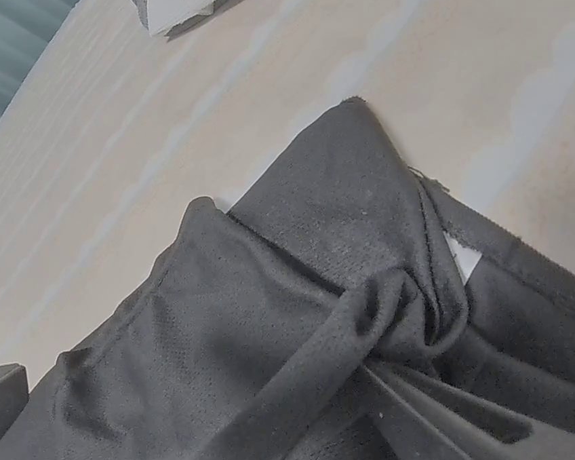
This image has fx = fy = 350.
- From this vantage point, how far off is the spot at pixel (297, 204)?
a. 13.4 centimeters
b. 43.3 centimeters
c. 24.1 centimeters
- a
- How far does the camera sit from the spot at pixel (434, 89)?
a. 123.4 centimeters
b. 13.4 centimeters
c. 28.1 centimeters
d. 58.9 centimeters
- b
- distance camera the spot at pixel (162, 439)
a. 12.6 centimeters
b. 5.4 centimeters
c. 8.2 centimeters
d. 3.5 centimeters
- a
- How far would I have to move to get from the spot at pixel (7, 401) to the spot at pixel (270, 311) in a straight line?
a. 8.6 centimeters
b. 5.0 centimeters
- a
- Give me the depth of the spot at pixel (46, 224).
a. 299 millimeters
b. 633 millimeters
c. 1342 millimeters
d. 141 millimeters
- a
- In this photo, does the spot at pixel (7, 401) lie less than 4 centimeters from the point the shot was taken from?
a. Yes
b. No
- b
